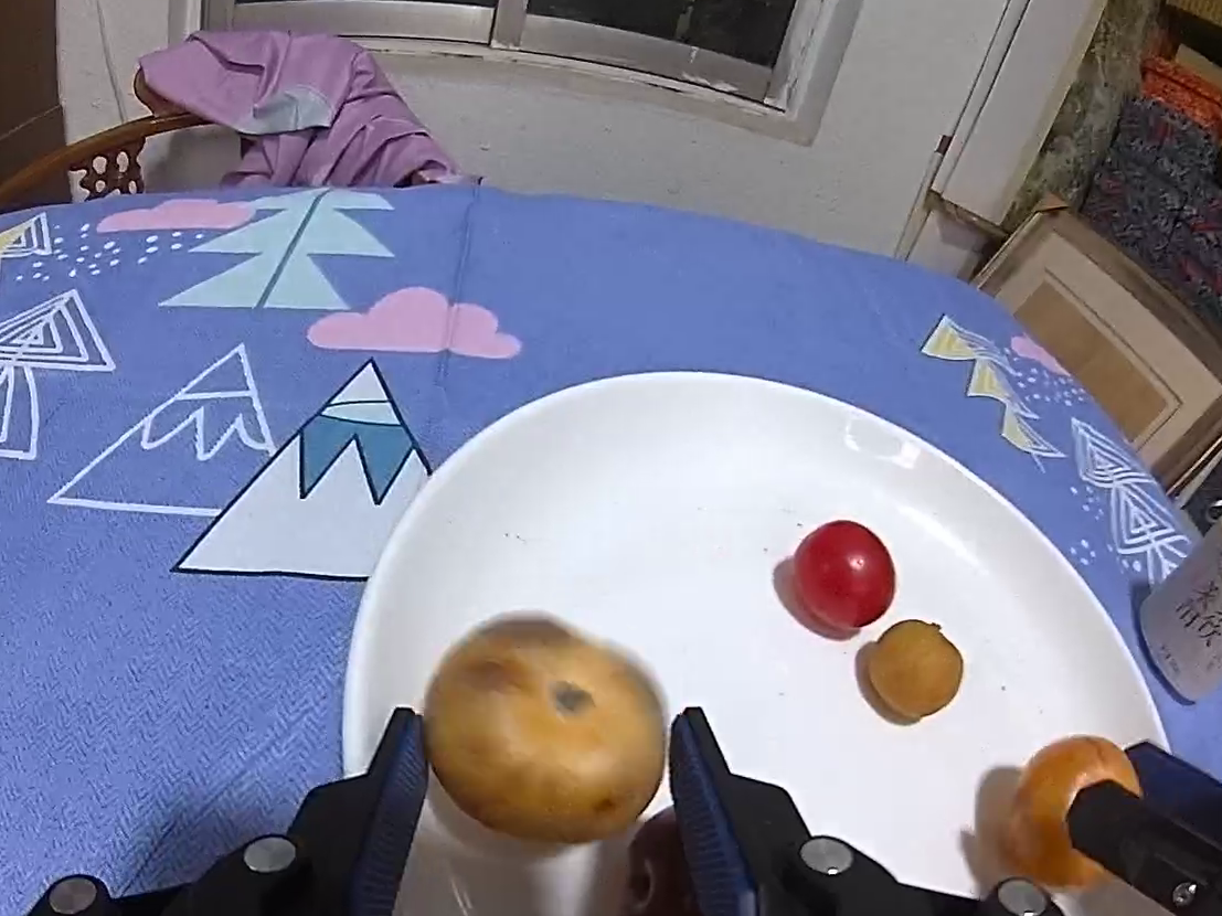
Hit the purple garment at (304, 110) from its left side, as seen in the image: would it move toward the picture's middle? Yes.
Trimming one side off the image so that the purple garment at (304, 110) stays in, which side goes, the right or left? Right.
